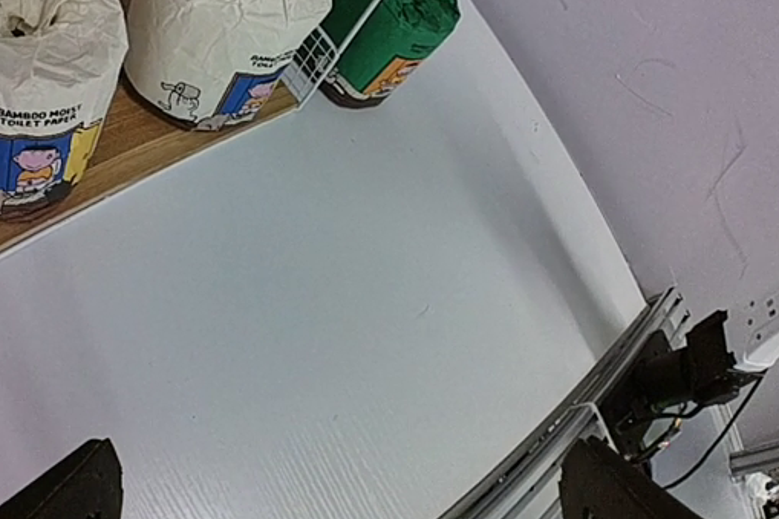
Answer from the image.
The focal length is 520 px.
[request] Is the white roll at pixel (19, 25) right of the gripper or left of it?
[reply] Left
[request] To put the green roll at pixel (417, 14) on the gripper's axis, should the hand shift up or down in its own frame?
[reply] Up
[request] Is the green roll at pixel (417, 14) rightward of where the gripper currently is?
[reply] Yes
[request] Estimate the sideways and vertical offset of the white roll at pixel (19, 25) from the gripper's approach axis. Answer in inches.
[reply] 6.7 in to the left, 3.1 in up
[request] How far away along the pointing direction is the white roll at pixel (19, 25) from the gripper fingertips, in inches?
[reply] 7.2 in
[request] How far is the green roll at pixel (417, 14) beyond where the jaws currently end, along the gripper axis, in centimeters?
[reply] 38.3 cm
